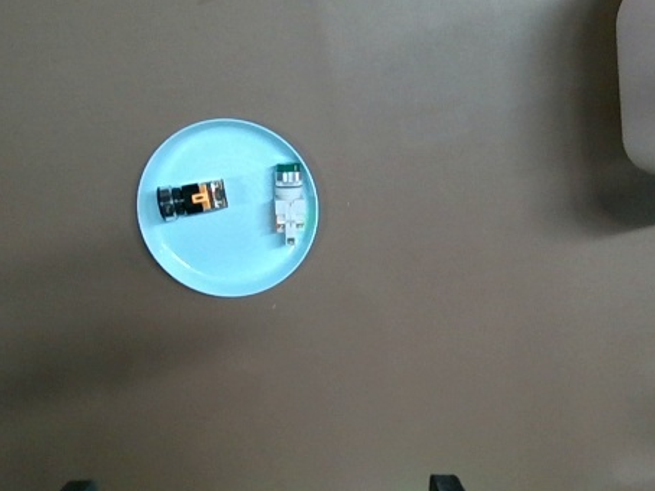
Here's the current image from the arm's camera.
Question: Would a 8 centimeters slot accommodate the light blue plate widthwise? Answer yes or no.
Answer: no

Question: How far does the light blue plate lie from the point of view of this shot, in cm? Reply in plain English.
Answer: The depth is 60.3 centimeters.

